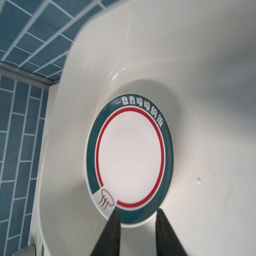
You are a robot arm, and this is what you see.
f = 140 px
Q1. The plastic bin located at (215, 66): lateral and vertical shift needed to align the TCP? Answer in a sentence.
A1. Translate 3.9 inches to the right and 3.0 inches up.

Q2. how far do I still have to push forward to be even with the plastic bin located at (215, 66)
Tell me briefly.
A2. Still 4.9 inches.

